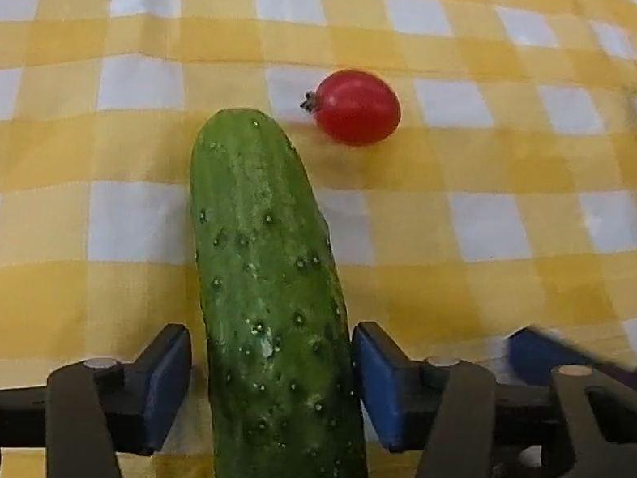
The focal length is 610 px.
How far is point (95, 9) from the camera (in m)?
0.24
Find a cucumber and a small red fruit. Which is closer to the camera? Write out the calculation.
Cucumber: at (283, 396), depth ~ 12.7 cm
Small red fruit: at (355, 107), depth ~ 20.5 cm
Depths: 12.7 < 20.5
Answer: cucumber
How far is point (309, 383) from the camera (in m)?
0.13
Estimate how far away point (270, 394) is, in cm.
12.8
